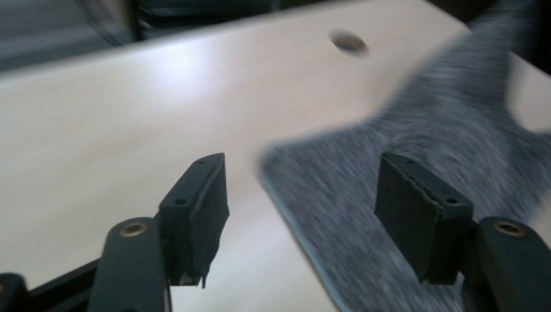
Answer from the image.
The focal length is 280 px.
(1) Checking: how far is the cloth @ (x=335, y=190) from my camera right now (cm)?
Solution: approximately 23.2 centimetres
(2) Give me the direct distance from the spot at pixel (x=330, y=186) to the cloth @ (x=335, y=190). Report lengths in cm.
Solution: approximately 0.5 centimetres
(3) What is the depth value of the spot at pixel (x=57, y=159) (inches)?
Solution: approximately 8.0 inches
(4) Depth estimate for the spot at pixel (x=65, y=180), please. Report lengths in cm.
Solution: approximately 19.5 centimetres
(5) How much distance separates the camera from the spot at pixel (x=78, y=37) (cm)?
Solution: approximately 129.0 centimetres
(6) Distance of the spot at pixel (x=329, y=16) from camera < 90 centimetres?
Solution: yes
